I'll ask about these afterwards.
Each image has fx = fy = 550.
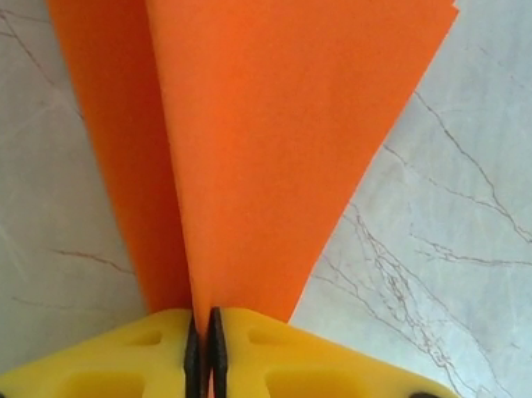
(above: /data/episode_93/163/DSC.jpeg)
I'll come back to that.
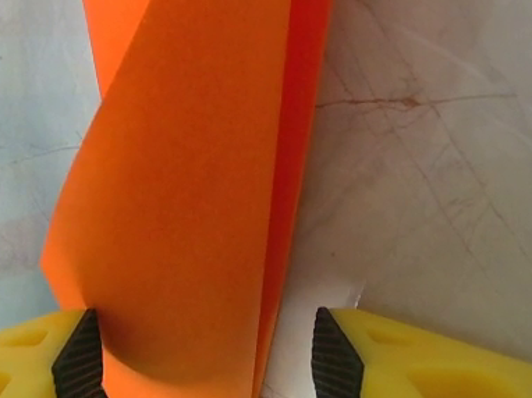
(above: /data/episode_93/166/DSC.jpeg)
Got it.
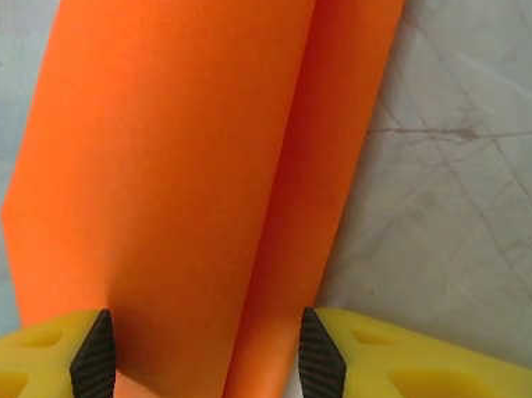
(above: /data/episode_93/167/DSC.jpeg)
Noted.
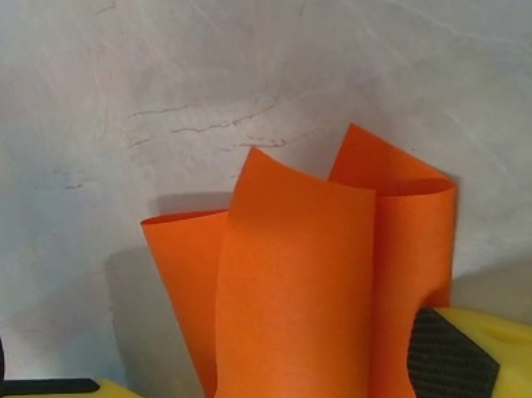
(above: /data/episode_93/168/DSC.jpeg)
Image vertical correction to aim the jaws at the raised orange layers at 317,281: Up
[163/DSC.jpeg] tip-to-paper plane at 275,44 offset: Right: 11 mm; up: 46 mm; forward: 18 mm
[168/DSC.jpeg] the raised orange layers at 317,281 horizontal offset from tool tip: Right: 16 mm
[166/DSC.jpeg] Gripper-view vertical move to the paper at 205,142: Up
